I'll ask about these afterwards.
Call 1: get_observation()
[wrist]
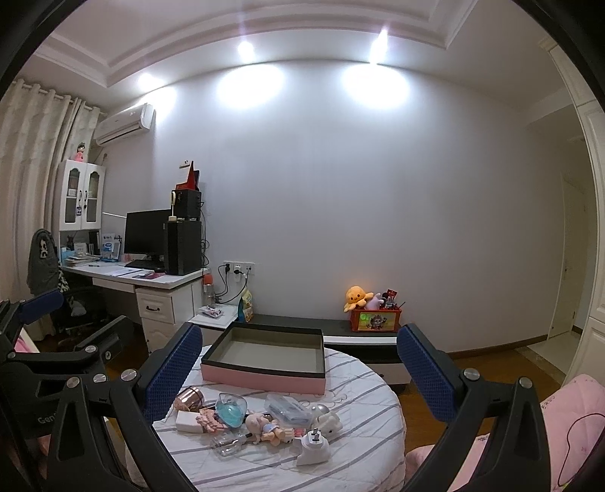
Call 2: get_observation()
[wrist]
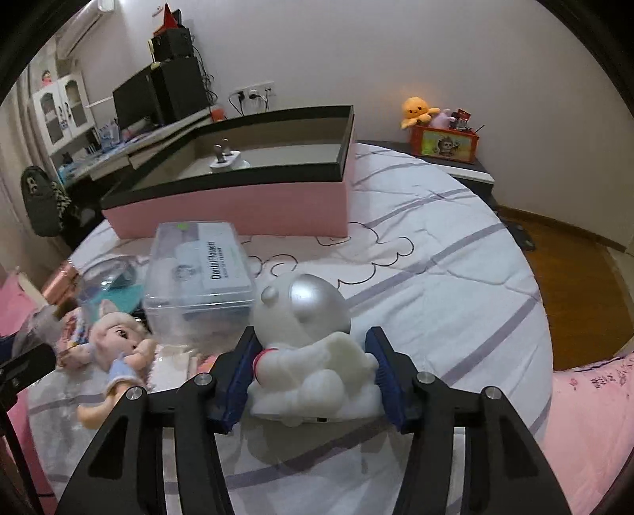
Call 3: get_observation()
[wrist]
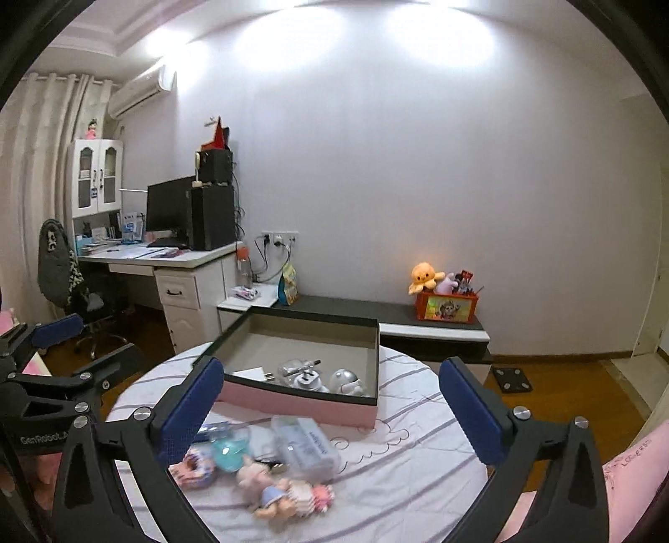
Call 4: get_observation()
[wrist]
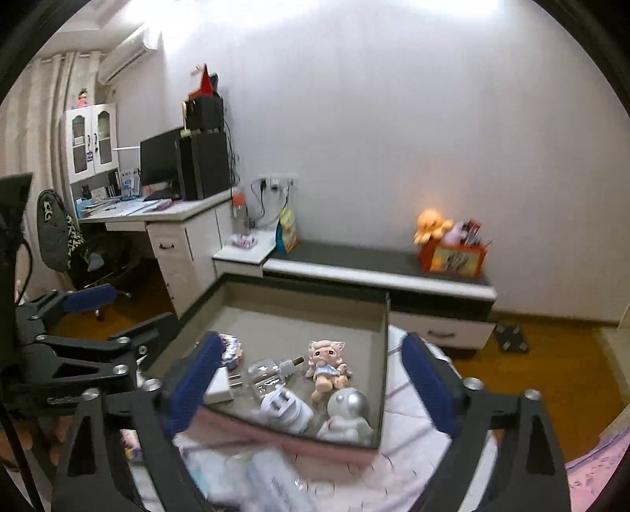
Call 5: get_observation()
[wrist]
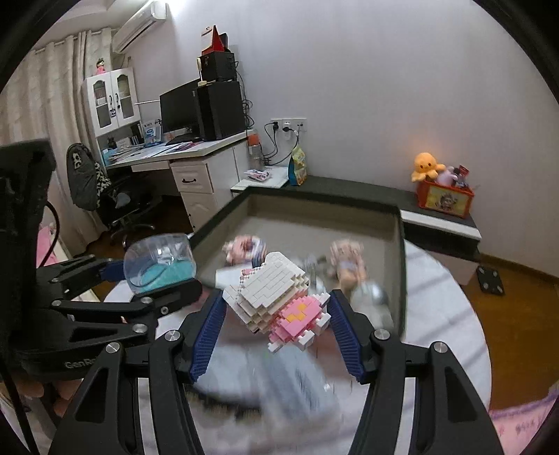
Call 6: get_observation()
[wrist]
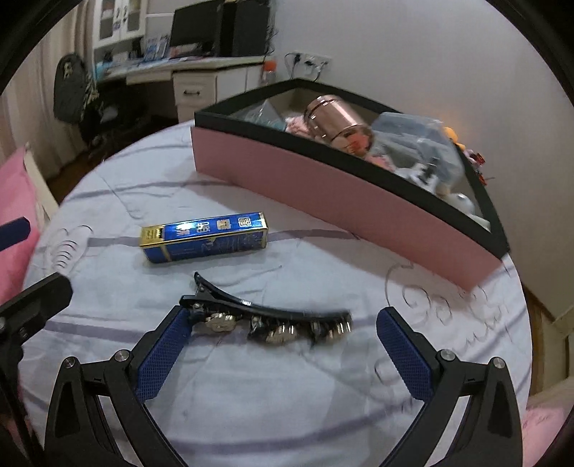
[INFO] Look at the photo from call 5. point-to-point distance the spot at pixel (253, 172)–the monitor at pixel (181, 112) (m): 0.76
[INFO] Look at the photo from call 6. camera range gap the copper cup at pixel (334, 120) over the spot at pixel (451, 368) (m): 0.10
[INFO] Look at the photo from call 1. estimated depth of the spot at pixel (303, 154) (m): 1.54
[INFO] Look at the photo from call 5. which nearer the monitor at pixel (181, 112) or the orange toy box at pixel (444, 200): orange toy box
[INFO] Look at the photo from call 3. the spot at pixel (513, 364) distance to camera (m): 1.42
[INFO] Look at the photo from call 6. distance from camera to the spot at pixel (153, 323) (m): 0.10
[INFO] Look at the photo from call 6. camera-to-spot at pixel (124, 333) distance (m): 0.09
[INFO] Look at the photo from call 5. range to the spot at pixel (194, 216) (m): 1.29
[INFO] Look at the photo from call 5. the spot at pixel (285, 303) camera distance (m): 0.10
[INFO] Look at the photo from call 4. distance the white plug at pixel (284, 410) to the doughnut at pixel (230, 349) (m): 0.13
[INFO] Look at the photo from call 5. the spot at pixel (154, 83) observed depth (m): 1.39
